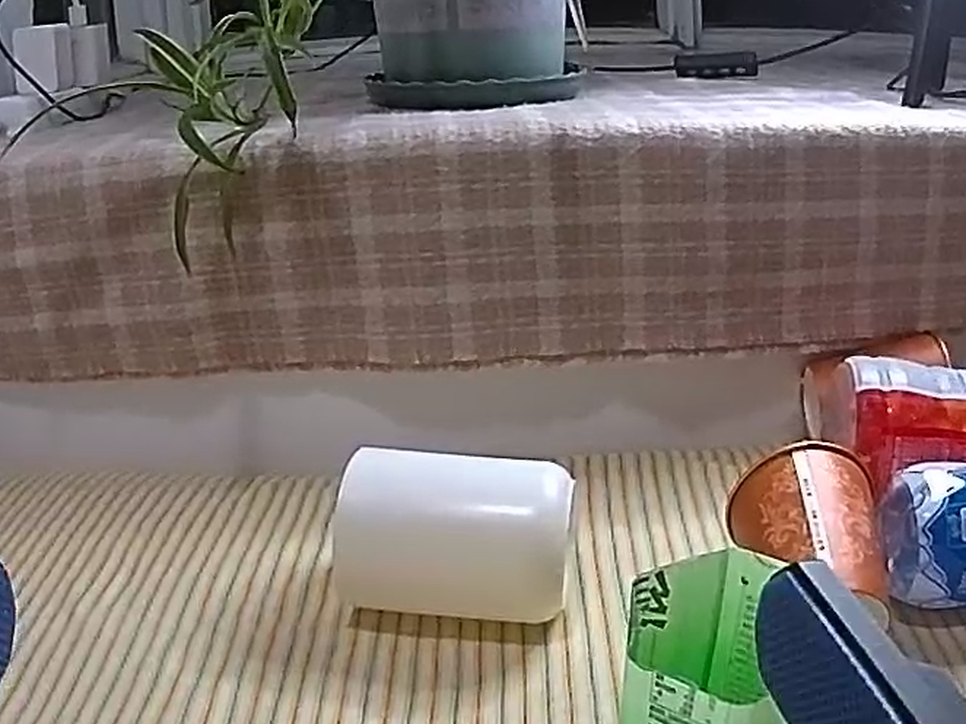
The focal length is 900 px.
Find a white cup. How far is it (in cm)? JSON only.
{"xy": [454, 532], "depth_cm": 36.0}
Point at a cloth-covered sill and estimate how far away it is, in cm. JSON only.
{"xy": [563, 229], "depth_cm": 48.1}
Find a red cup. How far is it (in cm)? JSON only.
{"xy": [914, 397], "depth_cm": 38.3}
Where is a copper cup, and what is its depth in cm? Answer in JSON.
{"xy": [804, 502], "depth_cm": 34.0}
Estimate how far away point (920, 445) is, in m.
0.374
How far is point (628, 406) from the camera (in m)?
0.519
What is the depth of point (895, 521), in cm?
34.5
